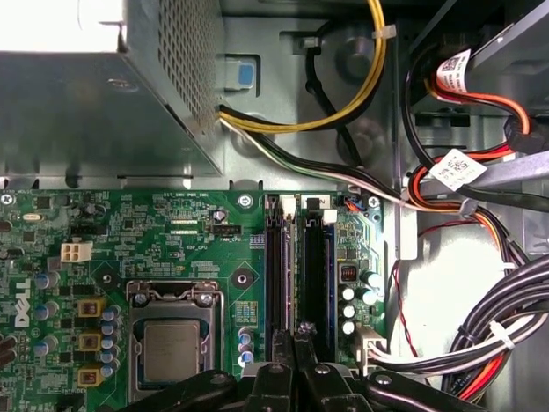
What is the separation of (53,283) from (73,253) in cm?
2.5

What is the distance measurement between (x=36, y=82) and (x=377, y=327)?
18.5cm

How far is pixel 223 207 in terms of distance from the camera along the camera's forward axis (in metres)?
0.197

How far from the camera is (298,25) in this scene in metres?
0.215

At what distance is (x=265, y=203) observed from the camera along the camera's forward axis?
0.644ft

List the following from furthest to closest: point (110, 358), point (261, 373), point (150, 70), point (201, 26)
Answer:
point (110, 358)
point (201, 26)
point (261, 373)
point (150, 70)

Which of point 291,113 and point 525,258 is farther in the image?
point 291,113

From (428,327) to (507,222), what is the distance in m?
0.078

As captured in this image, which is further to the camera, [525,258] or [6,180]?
[6,180]

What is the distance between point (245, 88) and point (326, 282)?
0.404 ft

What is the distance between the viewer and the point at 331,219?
17.9 cm

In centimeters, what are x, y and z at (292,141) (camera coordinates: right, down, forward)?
(1.1, -3.8, 20.8)

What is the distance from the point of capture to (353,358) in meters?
0.183

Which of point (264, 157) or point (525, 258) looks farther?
point (264, 157)

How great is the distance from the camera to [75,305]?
0.189 meters

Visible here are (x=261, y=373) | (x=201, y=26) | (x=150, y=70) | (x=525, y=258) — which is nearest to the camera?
(x=150, y=70)

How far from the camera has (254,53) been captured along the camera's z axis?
0.213 meters

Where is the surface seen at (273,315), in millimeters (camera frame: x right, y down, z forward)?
(-1, 60, 190)

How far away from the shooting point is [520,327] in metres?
0.144

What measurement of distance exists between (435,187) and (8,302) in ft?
0.775

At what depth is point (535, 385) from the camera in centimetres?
21.7

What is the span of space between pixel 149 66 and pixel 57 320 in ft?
0.584

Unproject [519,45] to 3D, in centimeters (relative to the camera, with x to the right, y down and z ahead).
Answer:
(8.9, -5.9, 12.7)
